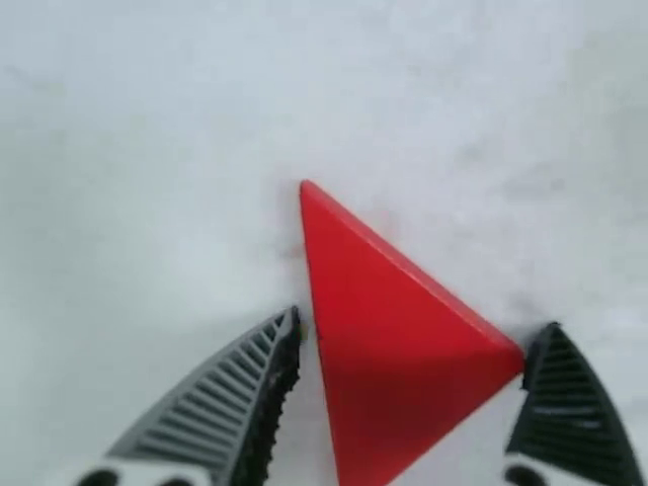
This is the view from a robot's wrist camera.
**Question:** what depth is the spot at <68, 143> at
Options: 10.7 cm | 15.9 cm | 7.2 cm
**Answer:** 10.7 cm

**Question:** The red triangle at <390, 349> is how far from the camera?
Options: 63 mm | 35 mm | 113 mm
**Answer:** 113 mm

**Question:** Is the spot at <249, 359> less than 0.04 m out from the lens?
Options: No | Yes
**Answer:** No

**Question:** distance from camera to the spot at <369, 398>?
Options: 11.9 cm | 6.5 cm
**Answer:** 11.9 cm

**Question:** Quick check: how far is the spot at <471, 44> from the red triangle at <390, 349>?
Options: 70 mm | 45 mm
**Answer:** 70 mm

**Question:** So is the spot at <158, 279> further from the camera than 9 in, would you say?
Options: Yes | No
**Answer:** No

